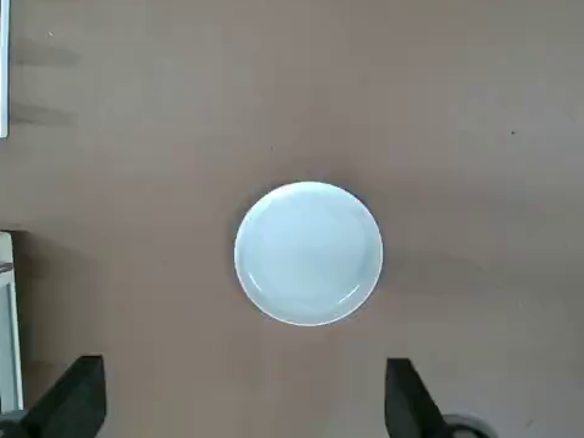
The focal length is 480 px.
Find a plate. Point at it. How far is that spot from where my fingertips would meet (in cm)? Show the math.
Where the fingertips would meet: at (248, 365), depth ≈ 15.6 cm
Plate: at (308, 255), depth ≈ 60.4 cm
Ahead = object depth - fingertip depth = 60.4 - 15.6 = 44.8 cm
Right of the fingertips ≈ 5.3 cm
Down from the fingertips ≈ 0.7 cm
Distance = √(ahead² + right² + down²) = √(44.8² + 5.3² + 0.7²) = 45.1 cm
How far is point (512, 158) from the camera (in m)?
0.59
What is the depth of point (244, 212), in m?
0.60
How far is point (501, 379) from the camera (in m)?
0.64
